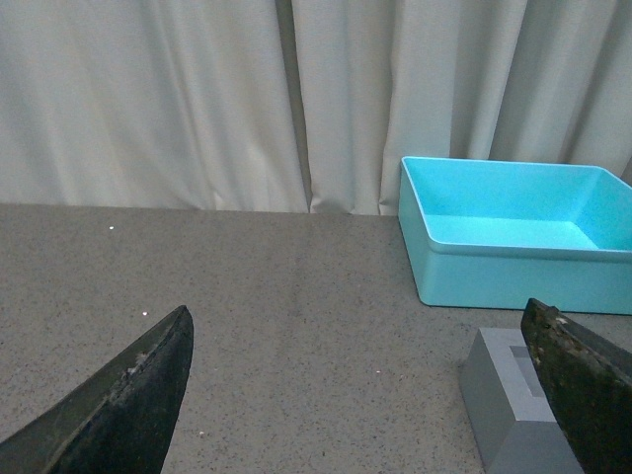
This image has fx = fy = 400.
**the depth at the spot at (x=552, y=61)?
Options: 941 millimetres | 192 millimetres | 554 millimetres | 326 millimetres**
554 millimetres

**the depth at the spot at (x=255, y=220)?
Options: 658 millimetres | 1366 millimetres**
658 millimetres

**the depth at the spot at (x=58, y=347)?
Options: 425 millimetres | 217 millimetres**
425 millimetres

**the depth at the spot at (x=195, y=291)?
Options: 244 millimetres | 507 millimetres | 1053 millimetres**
507 millimetres

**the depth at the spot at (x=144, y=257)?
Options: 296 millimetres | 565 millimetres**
565 millimetres

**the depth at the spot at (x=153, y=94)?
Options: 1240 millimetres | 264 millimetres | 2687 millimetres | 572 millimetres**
572 millimetres

